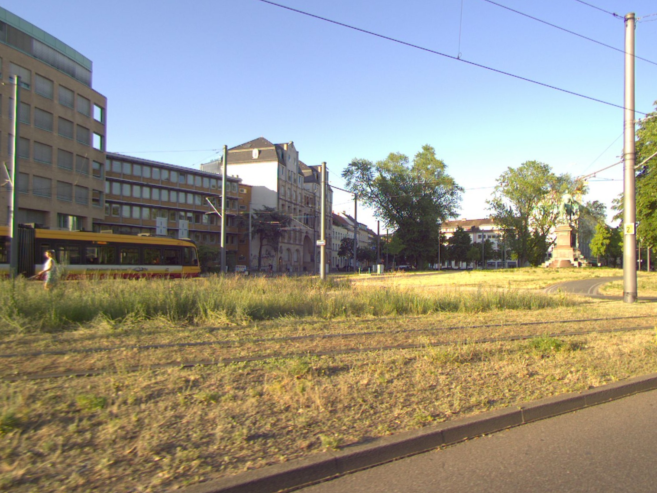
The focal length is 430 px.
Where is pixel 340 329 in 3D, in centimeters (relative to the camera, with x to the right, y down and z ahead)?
(24, 162, 863)

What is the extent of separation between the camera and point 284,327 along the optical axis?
8.59 m

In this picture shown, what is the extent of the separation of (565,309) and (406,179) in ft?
188

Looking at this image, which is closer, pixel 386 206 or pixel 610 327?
pixel 610 327

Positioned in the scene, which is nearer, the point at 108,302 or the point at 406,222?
the point at 108,302

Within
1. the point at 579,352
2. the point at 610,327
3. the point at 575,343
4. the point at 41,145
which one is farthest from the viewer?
the point at 41,145

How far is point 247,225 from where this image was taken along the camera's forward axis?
6981 centimetres

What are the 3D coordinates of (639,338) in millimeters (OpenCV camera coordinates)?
(5673, 1625, 7792)

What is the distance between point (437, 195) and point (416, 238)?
886 cm

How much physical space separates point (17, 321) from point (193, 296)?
320cm

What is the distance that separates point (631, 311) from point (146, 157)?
6599cm

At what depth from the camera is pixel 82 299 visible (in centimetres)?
886

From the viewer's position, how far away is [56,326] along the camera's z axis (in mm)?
7917

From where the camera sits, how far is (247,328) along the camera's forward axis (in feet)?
27.7

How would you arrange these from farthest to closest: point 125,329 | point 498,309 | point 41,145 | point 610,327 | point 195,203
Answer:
point 195,203 > point 41,145 > point 498,309 > point 610,327 > point 125,329

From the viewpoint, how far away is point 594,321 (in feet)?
34.5

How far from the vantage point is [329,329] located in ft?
28.0

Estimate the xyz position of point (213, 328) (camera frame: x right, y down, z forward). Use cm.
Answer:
(-227, 154, 836)

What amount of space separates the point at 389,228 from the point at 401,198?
6476mm

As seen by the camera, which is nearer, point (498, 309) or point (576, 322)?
point (576, 322)

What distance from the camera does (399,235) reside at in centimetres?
7356

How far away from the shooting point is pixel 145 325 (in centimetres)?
820

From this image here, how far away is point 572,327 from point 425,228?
65059mm
